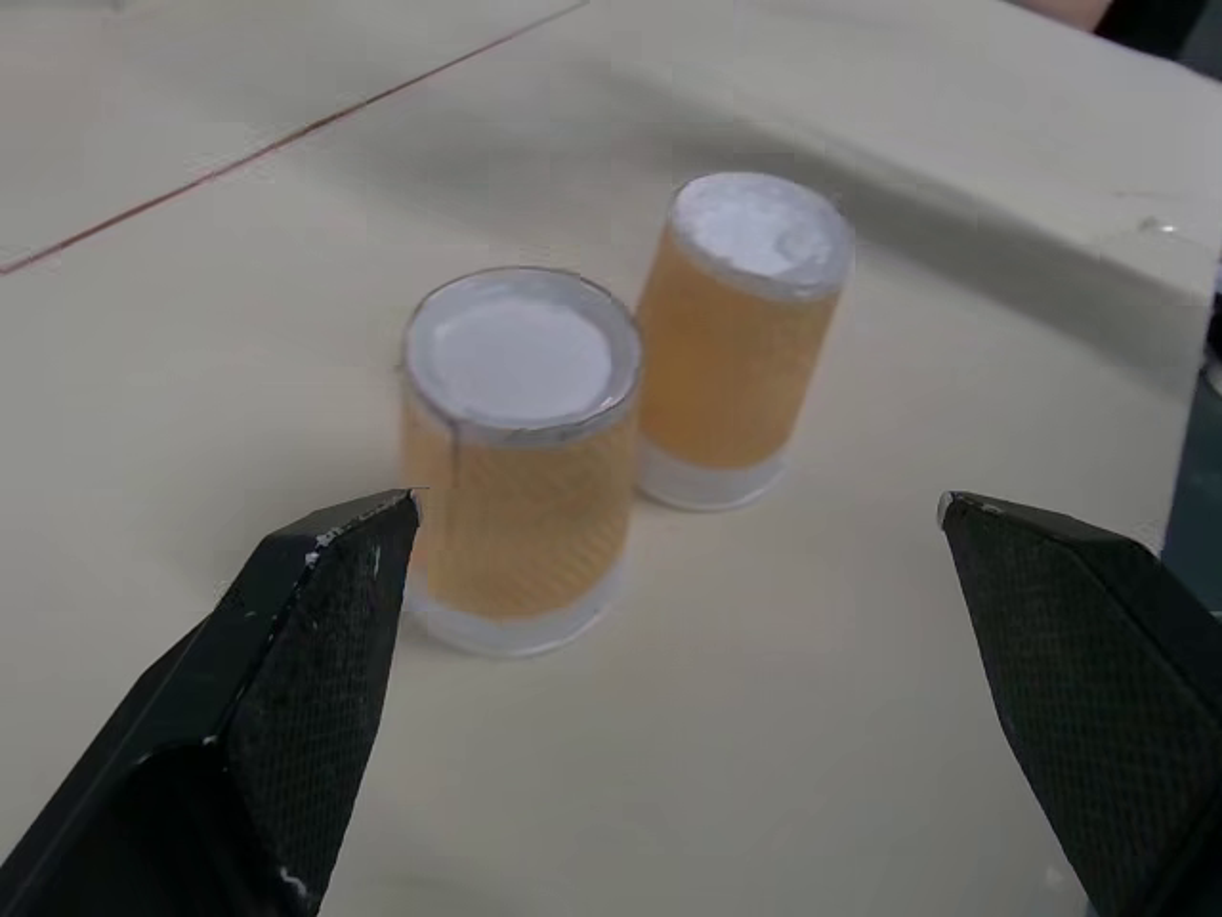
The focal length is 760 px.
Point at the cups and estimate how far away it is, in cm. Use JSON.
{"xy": [518, 461], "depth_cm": 16.2}
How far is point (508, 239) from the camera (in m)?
0.31
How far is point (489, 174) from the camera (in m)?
0.34
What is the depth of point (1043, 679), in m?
0.08
